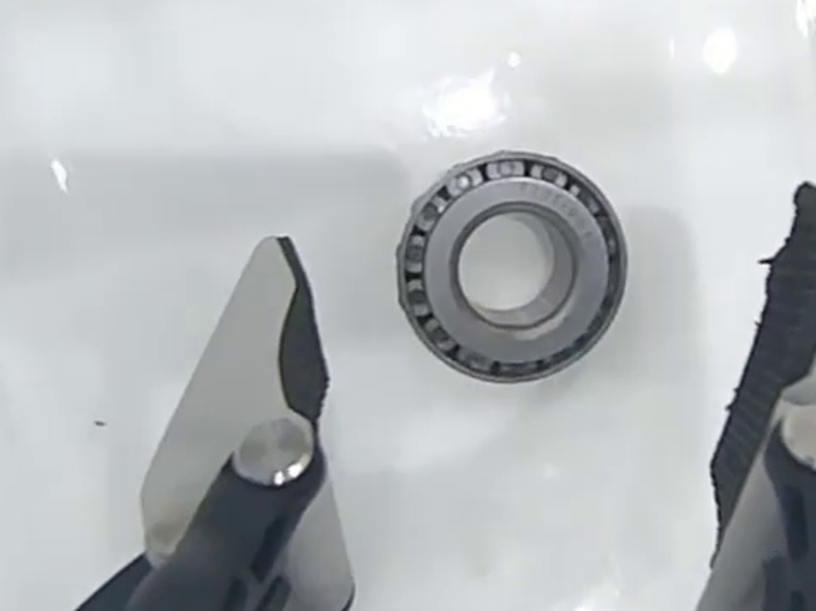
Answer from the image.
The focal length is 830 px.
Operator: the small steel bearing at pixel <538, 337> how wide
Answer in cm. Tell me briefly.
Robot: The real-world width of the small steel bearing at pixel <538, 337> is close to 3.9 cm.
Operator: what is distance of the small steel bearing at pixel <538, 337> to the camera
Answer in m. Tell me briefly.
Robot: The small steel bearing at pixel <538, 337> lies at roughly 0.143 m from the camera.
